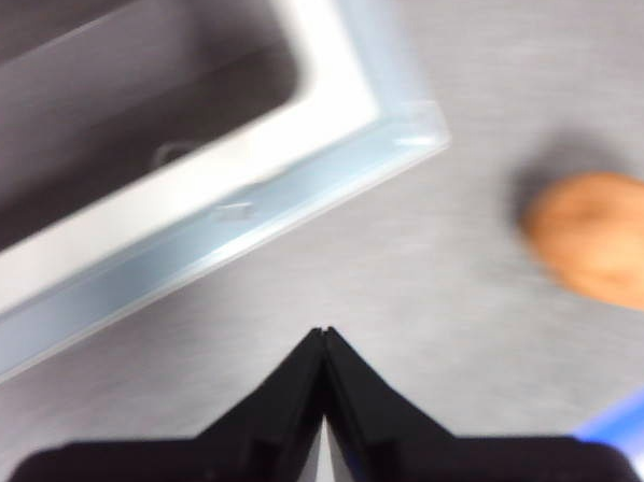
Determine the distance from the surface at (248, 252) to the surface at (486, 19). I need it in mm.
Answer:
172
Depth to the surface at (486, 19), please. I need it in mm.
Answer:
255
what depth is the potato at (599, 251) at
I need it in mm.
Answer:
242
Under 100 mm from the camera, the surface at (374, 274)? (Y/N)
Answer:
N
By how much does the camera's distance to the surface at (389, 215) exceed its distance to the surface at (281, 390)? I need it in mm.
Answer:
170
